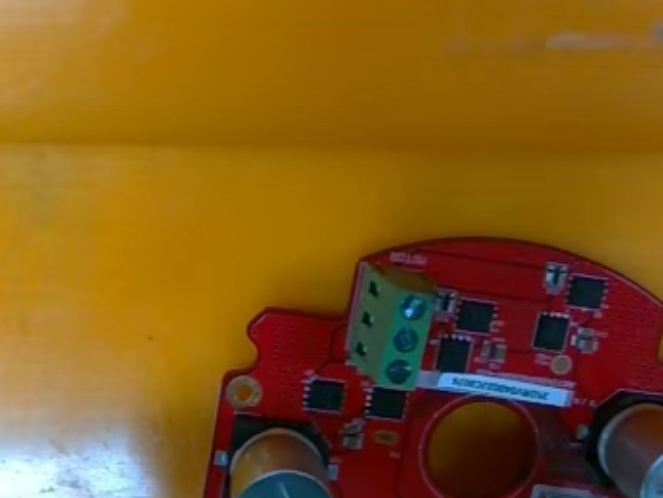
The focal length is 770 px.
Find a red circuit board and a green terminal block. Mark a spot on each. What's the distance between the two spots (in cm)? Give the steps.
Red circuit board: at (377, 483), depth ~ 13.2 cm
Green terminal block: at (390, 323), depth ~ 11.3 cm
Difference across the image ~ 3.1 cm
Depth difference = 13.2 - 11.3 = 1.9 cm
Straight-line distance = sqrt(difference across the image**2 + depth difference**2) = sqrt(3.1**2 + 1.9**2) = 3.6 cm
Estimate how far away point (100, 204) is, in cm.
12.6
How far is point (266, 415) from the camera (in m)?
0.130
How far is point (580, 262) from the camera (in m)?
0.128
